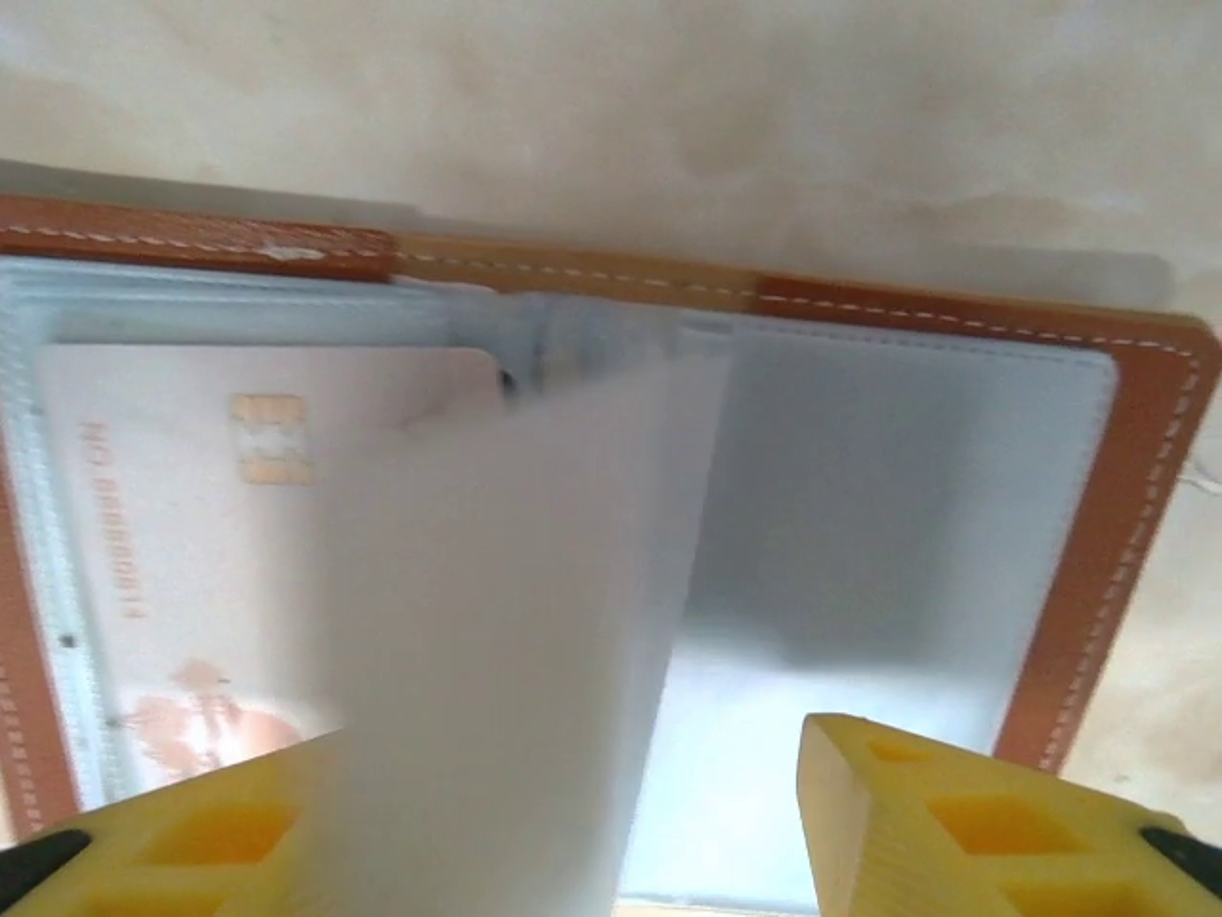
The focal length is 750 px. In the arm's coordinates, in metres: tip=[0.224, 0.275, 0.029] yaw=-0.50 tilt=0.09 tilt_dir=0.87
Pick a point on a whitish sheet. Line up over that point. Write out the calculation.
Whitish sheet: pixel (516, 629)
Where the gripper would land: (613, 670)
Error right in the image ≈ -0.013 m
Error up in the image ≈ 0.008 m
Image right, in the arm's axes = (cos(yaw), sin(yaw)) = (cos(-0.50), sin(-0.50)) = (0.878, -0.479)
Image up, in the arm's axes = (-sin(yaw), cos(yaw)) = (0.479, 0.878)
Move = error right × image right + error up × image up = -0.013 × (0.878, -0.479) + 0.008 × (0.479, 0.878) = (-0.008, 0.013) m
Target = tip + move = (0.224, 0.275) + (-0.008, 0.013) = (0.216, 0.288) m
Distance to move = √((-0.008)² + 0.013²) = 0.015 m
Lined up before moving (within 0.02 m)? 0.015 < 0.02, so yes
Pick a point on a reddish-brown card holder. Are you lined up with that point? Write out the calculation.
Reddish-brown card holder: pixel (1127, 516)
Where the gripper would land: (613, 670)
Error right in the image ≈ 0.073 m
Error up in the image ≈ 0.022 m
Image right, in the arm's axes = (cos(yaw), sin(yaw)) = (cos(-0.50), sin(-0.50)) = (0.878, -0.479)
Image up, in the arm's axes = (-sin(yaw), cos(yaw)) = (0.479, 0.878)
Move = error right × image right + error up × image up = 0.073 × (0.878, -0.479) + 0.022 × (0.479, 0.878) = (0.075, -0.016) m
Target = tip + move = (0.224, 0.275) + (0.075, -0.016) = (0.299, 0.259) m
Distance to move = √(0.075² + (-0.016)²) = 0.077 m
Lined up (within 0.02 m)? 0.077 ≥ 0.02, so no
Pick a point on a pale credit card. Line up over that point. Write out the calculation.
Pale credit card: pixel (191, 556)
Where the gripper would land: (613, 670)
Error right in the image ≈ -0.056 m
Error up in the image ≈ 0.019 m
Image right, in the arm's axes = (cos(yaw), sin(yaw)) = (cos(-0.50), sin(-0.50)) = (0.878, -0.479)
Image up, in the arm's axes = (-sin(yaw), cos(yaw)) = (0.479, 0.878)
Move = error right × image right + error up × image up = -0.056 × (0.878, -0.479) + 0.019 × (0.479, 0.878) = (-0.040, 0.044) m
Target = tip + move = (0.224, 0.275) + (-0.040, 0.044) = (0.184, 0.319) m
Distance to move = √((-0.040)² + 0.044²) = 0.059 m
Lined up before moving (within 0.02 m)? 0.059 ≥ 0.02, so no
